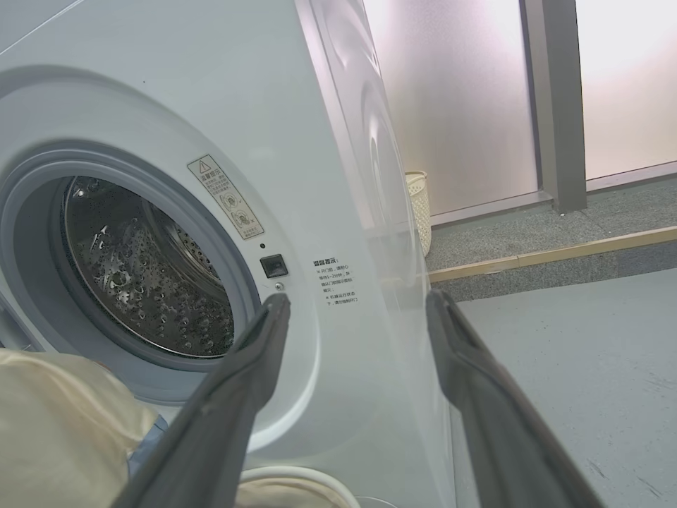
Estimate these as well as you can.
- How far away does the surface at (525, 117) sit from the point where this was shot?
- Somewhere near 110.0cm.
- Taking 200cm as the threshold, is the surface at (481, 56) beyond it from the camera? Write 1 for yes and 0 for no.
- 0
- What's the z-distance of the surface at (461, 367) from the camera?
- Close to 8.3cm.
